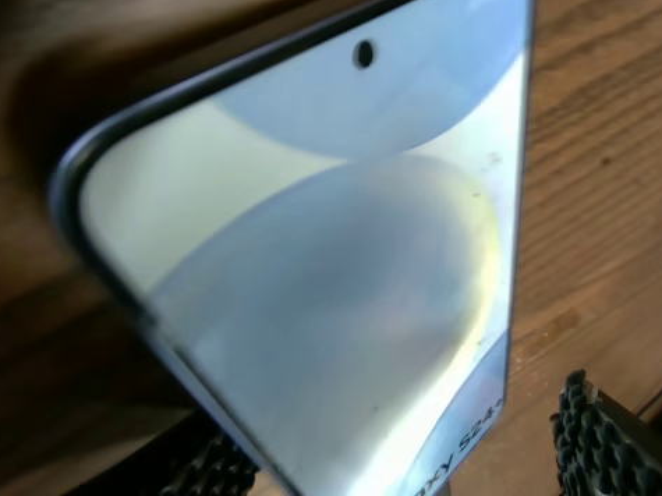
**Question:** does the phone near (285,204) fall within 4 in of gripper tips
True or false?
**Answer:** True.

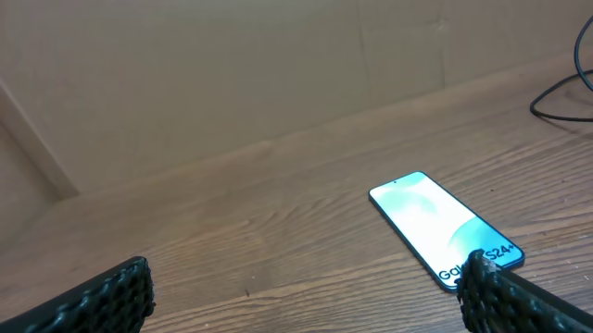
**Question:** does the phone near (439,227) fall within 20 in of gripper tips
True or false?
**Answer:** True.

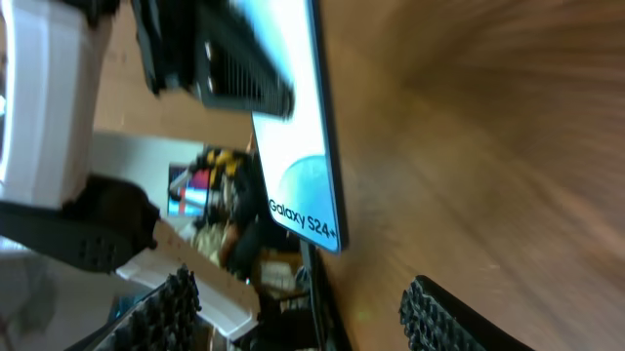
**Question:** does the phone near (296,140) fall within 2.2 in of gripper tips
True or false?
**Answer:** False.

